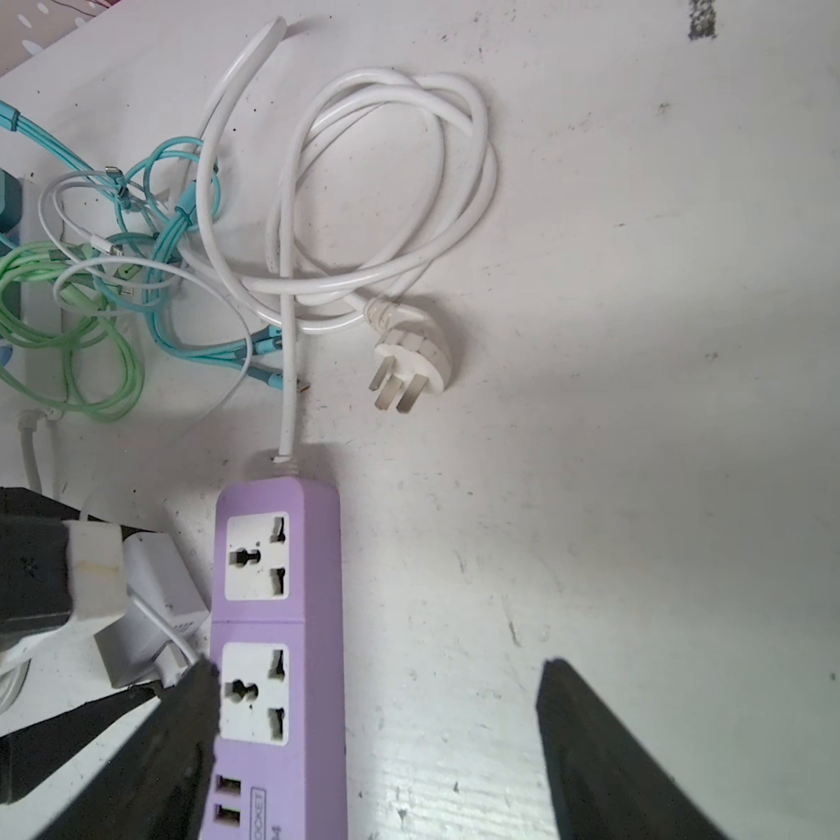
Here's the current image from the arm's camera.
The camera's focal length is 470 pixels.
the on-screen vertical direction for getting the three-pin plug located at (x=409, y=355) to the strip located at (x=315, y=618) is down
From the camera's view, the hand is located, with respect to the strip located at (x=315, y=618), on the right.
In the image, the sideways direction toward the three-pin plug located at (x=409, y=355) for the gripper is right.
